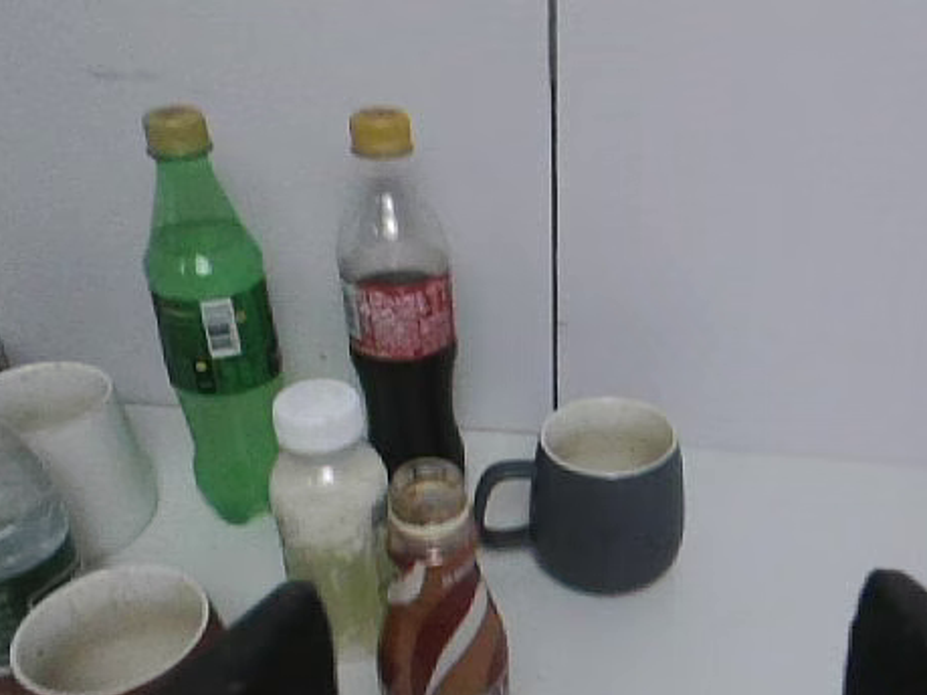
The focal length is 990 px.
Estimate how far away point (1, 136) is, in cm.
60.9
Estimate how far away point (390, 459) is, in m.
0.590
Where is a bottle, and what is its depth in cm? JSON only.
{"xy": [204, 271], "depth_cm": 51.9}
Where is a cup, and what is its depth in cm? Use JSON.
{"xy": [604, 530], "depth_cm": 52.5}
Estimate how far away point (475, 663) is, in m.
0.408
